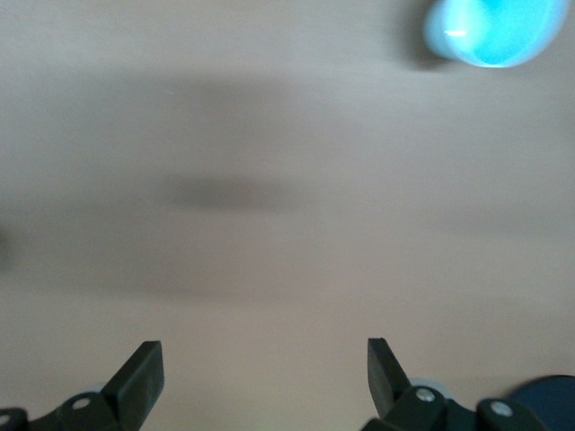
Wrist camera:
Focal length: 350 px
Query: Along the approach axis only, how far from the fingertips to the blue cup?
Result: 181 millimeters
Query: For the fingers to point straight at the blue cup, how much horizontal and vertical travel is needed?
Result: right by 196 millimeters, then up by 211 millimeters
